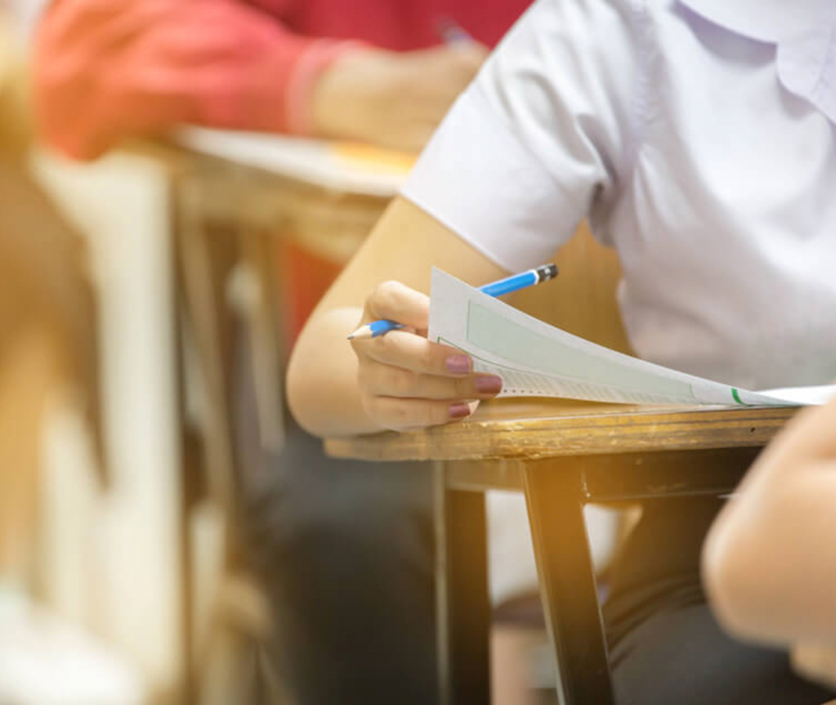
In this picture, how far from the camera is the blue pencil at 486,289? Report lengths in centimetres. Answer in JSON.
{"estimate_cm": 87.2}
